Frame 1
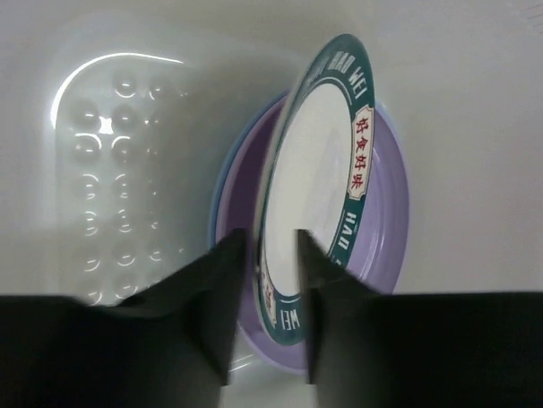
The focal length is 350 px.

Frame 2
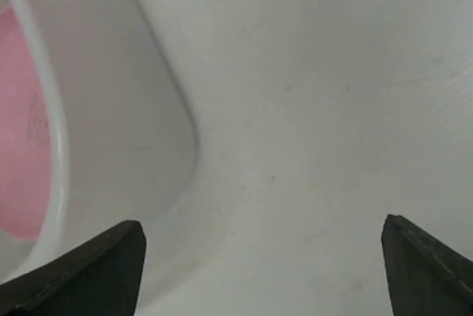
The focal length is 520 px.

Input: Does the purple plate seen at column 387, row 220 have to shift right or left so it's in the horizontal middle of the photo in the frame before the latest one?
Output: left
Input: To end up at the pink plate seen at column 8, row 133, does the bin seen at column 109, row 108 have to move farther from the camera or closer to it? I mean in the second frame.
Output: farther
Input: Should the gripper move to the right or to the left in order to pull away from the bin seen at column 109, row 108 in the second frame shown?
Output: right
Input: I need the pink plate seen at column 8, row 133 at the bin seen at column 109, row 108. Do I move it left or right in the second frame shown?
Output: right
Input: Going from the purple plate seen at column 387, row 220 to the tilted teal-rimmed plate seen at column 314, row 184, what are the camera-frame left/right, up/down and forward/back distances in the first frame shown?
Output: left by 6.8 centimetres / up by 2.5 centimetres / back by 11.4 centimetres
